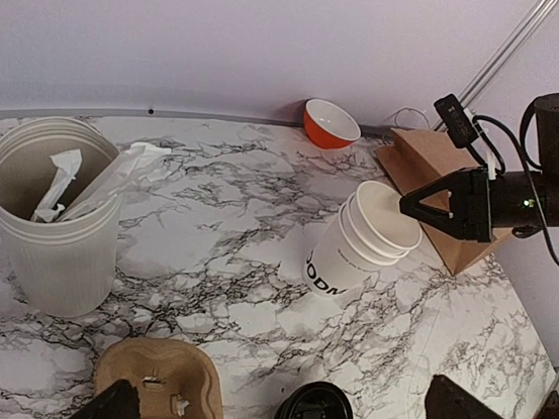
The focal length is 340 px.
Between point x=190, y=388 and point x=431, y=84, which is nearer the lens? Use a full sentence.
Measured from the camera, the closer of point x=431, y=84 and point x=190, y=388 is point x=190, y=388.

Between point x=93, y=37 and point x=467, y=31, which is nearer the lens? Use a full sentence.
Measured from the camera, the closer of point x=467, y=31 and point x=93, y=37 is point x=93, y=37.

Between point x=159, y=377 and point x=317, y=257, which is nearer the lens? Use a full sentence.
Measured from the camera, the closer of point x=317, y=257 and point x=159, y=377 is point x=159, y=377.

